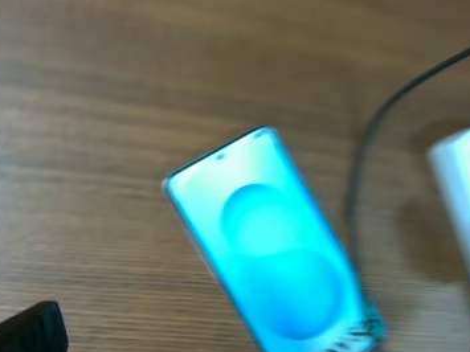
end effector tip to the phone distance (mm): 152
